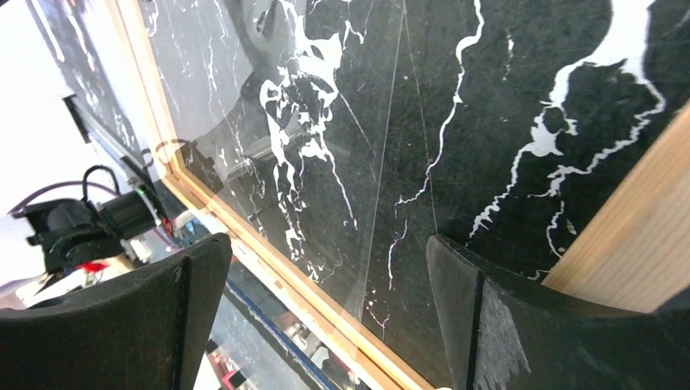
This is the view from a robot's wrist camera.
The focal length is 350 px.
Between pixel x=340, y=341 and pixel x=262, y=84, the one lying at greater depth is pixel x=340, y=341.
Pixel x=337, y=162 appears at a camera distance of 17.4 cm.
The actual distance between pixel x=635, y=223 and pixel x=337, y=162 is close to 11.8 cm.
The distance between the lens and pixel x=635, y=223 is 8.7 cm.
